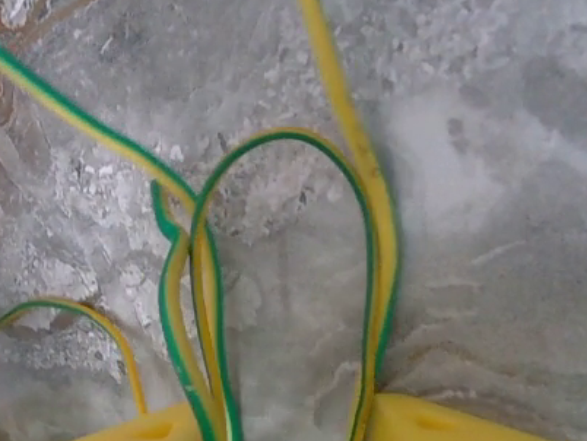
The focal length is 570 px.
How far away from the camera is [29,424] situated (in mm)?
140

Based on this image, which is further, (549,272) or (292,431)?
(292,431)

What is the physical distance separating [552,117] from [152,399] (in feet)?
0.303

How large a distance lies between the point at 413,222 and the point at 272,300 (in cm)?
2.9

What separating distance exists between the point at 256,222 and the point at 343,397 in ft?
0.109

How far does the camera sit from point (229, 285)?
10.4cm

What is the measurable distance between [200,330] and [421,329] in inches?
1.62

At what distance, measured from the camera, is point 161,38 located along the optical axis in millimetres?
102

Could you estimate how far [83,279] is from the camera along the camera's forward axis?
122 mm

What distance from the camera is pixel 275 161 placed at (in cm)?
9.5

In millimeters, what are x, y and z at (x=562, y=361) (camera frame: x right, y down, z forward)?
(37, 20, 80)

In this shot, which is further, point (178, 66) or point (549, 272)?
point (178, 66)

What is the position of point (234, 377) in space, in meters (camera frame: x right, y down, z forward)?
(-0.011, 0.029, 0.107)

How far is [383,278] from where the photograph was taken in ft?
0.294

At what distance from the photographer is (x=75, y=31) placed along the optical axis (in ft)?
0.365

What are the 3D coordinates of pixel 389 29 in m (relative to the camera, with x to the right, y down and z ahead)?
(0.014, -0.028, 0.083)

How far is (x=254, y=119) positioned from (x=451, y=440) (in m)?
0.057

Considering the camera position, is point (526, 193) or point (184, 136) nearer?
point (526, 193)

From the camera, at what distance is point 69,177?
4.68 inches

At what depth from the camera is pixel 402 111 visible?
8.4 cm

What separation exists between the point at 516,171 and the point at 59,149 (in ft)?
0.296
